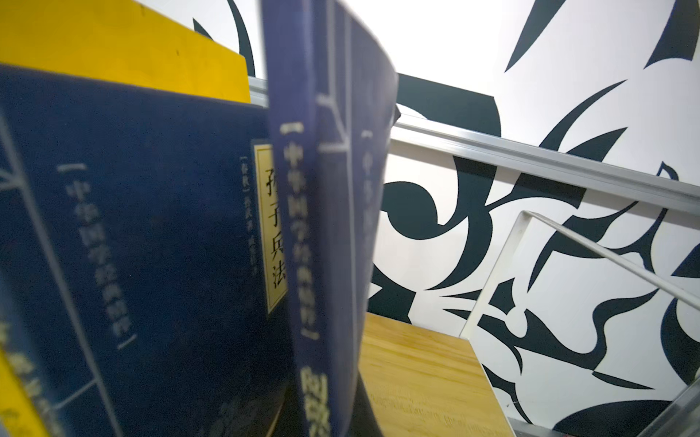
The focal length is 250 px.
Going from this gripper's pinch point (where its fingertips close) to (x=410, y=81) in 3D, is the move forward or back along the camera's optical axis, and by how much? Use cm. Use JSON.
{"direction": "forward", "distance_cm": 21.5}

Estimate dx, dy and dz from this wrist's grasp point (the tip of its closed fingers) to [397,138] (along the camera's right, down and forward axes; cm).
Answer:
(7.5, -14.7, 21.4)

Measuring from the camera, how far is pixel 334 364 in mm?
52

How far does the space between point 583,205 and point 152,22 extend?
0.486 metres

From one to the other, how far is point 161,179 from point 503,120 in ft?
1.229

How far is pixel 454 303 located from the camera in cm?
41.4

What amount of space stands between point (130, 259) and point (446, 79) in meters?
0.353

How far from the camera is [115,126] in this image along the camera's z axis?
0.062 m

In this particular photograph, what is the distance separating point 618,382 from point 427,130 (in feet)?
1.747

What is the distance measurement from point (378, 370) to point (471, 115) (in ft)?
0.993

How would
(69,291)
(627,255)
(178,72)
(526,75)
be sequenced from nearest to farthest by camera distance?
1. (69,291)
2. (178,72)
3. (526,75)
4. (627,255)

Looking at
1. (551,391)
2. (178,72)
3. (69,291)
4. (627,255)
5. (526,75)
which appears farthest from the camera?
(551,391)

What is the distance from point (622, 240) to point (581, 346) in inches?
7.07

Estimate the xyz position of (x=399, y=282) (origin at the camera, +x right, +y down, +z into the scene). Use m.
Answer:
(0.106, 0.098, 0.413)

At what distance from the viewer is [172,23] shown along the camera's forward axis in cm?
10.5

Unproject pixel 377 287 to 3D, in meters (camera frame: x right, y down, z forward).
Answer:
(0.070, 0.108, 0.421)

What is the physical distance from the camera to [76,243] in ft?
0.186

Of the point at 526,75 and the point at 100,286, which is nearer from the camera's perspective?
the point at 100,286

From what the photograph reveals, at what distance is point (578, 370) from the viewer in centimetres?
42.2

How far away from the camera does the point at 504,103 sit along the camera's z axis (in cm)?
30.7

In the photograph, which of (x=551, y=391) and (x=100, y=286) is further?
(x=551, y=391)

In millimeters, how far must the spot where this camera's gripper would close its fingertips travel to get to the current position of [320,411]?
43

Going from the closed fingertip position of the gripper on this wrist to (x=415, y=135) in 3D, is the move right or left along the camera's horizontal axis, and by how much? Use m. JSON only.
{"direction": "right", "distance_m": 0.098}

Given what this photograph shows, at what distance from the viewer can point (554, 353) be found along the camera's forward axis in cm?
42.0

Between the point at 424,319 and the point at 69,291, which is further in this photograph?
the point at 424,319

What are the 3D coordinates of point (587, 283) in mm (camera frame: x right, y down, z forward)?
(387, 91, 376)

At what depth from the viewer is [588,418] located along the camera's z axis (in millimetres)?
448
